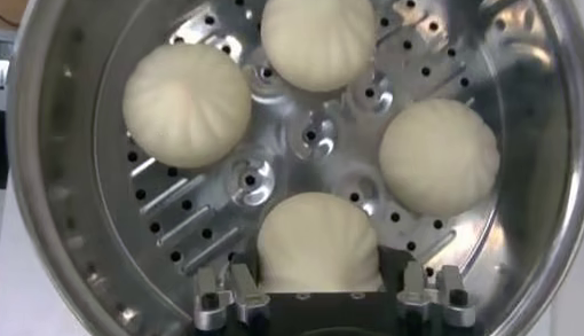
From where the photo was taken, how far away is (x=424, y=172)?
0.22 meters

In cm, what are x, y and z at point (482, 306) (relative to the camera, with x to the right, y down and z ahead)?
(10.6, 7.7, 20.3)

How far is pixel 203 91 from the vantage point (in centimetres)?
20.9

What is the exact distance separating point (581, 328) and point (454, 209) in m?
0.33

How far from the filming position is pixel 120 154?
0.25 m

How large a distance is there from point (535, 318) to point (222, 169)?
199 millimetres

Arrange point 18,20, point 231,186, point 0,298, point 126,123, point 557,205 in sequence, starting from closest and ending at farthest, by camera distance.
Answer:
1. point 557,205
2. point 126,123
3. point 231,186
4. point 0,298
5. point 18,20

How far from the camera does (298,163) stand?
251mm

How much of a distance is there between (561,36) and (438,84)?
0.241 feet

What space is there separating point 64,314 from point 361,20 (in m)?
0.39

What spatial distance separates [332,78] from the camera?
22.4 cm

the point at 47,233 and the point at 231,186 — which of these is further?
the point at 231,186

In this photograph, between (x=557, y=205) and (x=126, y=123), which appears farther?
(x=126, y=123)

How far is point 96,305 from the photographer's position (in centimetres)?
17.4

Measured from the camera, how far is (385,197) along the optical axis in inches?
9.92

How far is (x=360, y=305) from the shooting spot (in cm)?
15.6

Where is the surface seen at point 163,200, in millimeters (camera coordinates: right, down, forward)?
(-84, 21, 250)

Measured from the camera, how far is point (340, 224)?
0.748 ft

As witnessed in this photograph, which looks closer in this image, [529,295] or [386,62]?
[529,295]

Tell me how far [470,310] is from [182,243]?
0.18m

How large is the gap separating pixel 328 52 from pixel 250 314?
0.14 metres

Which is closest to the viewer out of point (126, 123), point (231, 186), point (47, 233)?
point (47, 233)

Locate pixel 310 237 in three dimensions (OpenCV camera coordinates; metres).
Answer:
(0.012, 0.042, 0.225)
